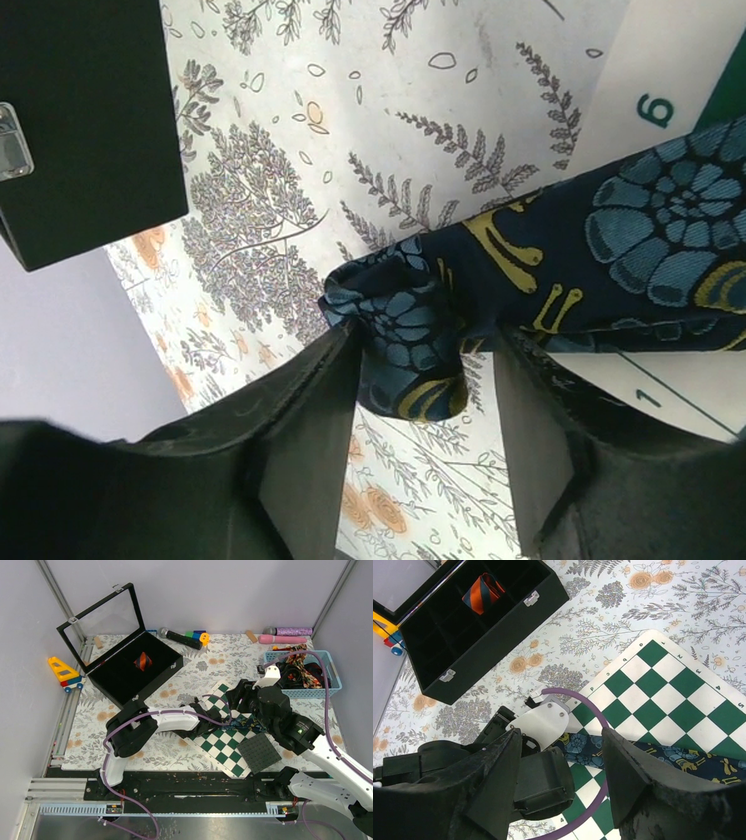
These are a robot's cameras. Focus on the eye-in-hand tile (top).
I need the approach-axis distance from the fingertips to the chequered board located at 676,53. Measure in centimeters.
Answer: That'd be 0.6 centimeters.
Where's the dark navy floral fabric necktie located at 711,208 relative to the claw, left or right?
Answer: Right, as far as I can tell.
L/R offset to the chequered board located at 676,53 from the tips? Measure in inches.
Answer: Roughly 1.8 inches right for the chequered board located at 676,53.
